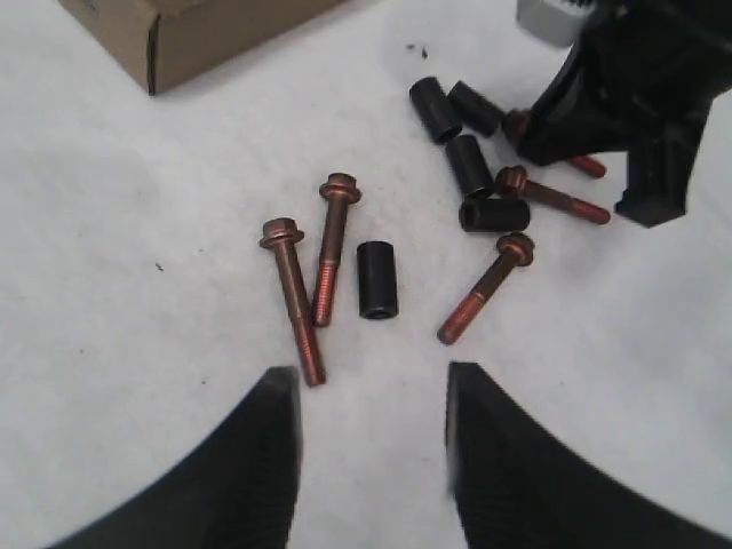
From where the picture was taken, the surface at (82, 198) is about 23.2 cm away.
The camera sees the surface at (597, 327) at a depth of 30.4 cm.
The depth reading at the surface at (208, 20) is 24.4 cm.
